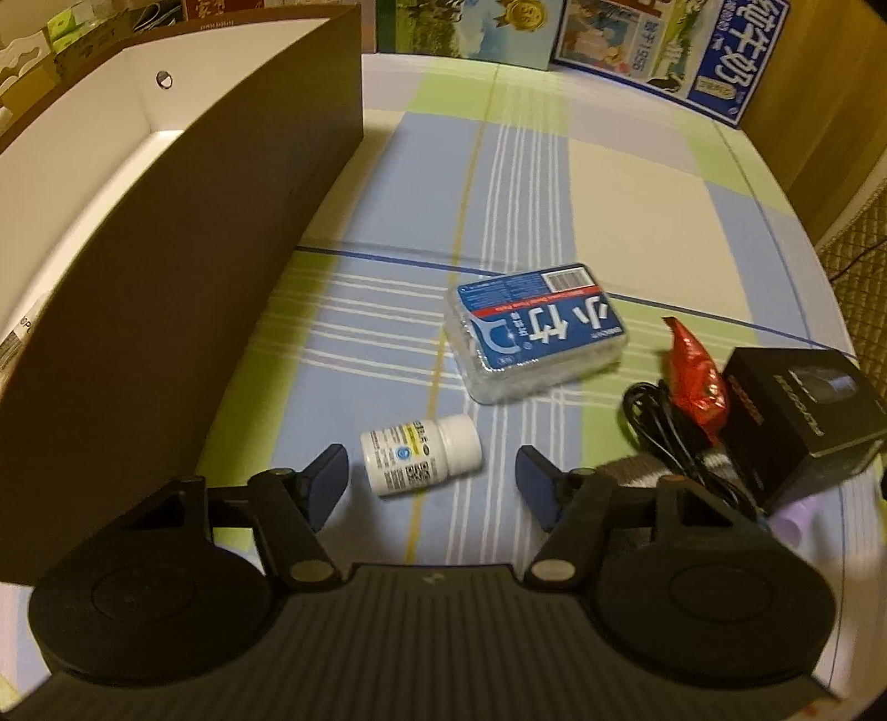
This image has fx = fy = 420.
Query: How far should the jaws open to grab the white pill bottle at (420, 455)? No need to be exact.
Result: 3 cm
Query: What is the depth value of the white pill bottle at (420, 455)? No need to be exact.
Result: 16 cm
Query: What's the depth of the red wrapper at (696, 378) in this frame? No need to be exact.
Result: 18 cm
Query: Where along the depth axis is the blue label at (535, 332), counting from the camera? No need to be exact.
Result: 19 cm
